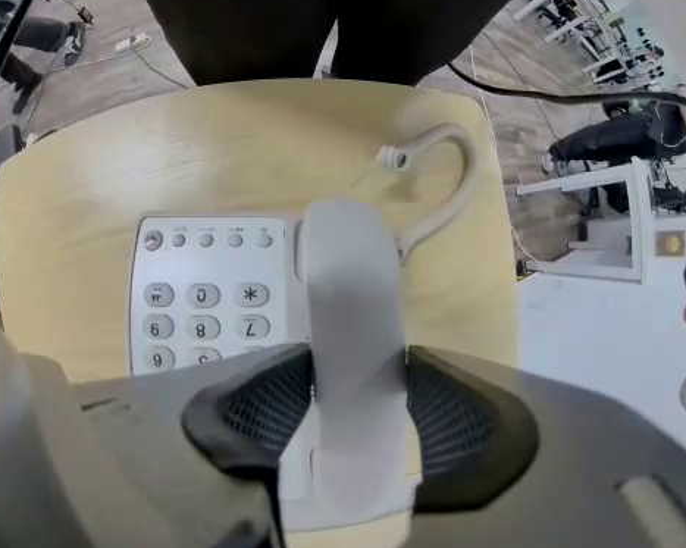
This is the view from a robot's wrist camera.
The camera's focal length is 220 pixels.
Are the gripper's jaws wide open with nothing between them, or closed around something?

The jaws are closed around the telephone's handset.

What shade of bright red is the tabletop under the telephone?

The tabletop isn't red; it is a pale, light wood colour.

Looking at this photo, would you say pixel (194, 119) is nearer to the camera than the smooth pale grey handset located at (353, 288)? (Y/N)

N.

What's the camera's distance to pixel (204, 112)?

5.4 inches.

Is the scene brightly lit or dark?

Brightly lit

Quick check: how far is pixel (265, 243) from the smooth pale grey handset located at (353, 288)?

2.7 inches.

